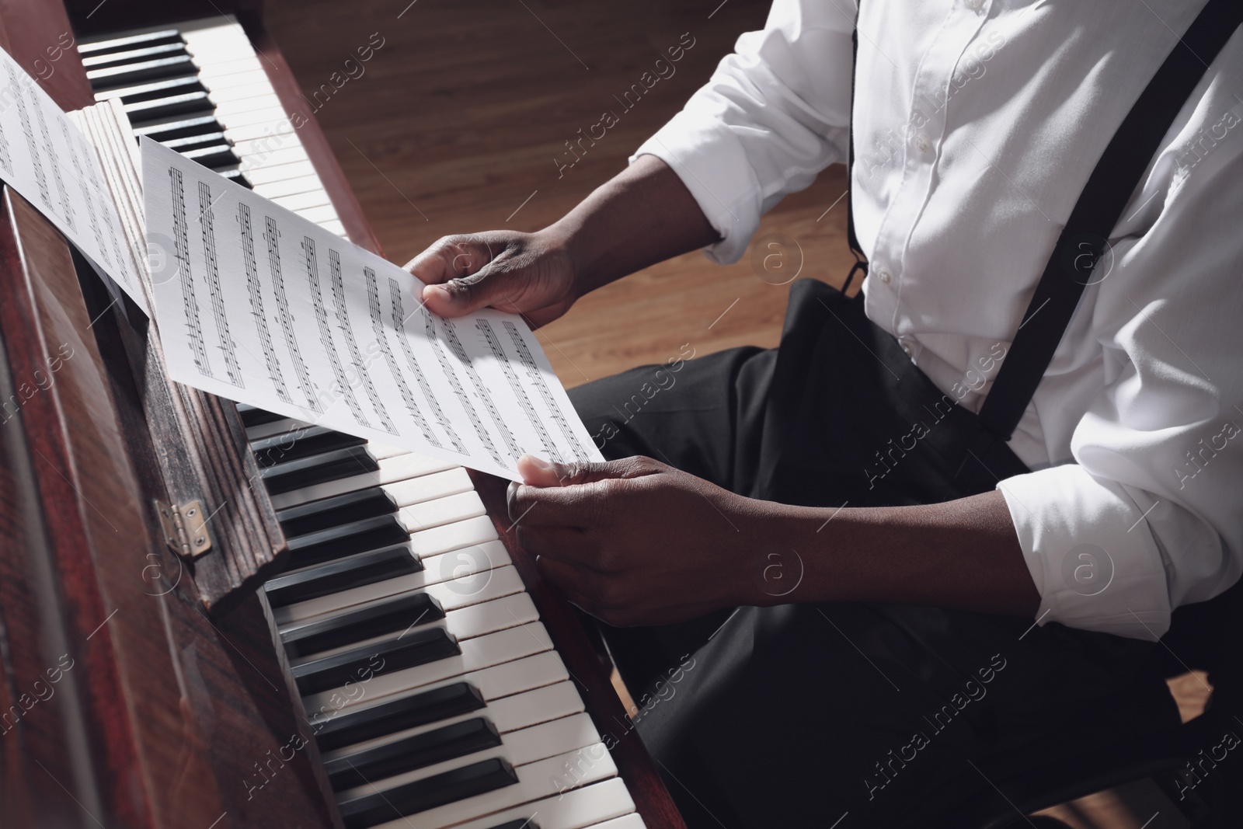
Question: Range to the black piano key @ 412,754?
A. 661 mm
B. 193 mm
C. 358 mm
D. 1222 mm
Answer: A.

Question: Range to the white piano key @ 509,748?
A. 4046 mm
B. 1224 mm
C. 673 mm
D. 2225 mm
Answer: C.

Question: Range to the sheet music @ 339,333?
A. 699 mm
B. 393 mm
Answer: A.

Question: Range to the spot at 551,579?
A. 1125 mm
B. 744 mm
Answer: B.

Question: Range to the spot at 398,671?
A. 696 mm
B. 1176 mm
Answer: A.

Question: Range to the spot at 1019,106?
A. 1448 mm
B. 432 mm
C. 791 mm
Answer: C.

